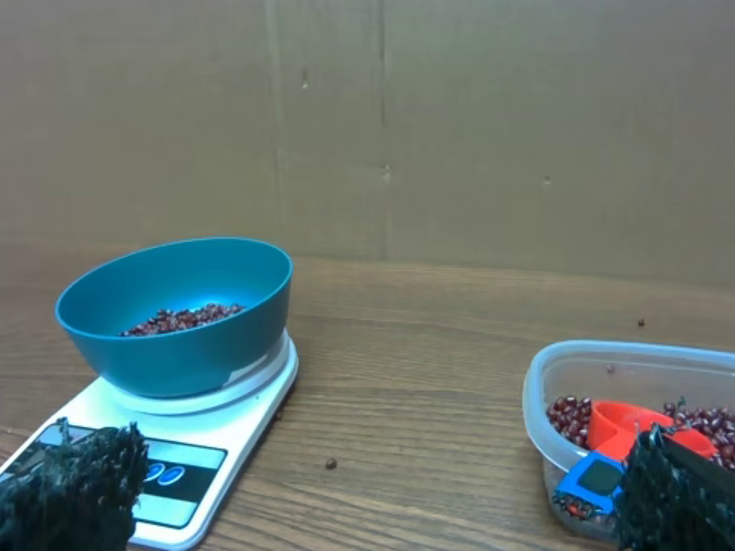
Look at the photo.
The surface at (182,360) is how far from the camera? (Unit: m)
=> 0.322 m
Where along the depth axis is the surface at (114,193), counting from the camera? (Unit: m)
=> 0.746 m
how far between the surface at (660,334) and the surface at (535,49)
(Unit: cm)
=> 31.5 cm
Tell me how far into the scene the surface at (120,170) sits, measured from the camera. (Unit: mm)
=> 727 mm
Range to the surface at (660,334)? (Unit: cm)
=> 46.2 cm
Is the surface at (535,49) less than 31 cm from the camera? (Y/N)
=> N
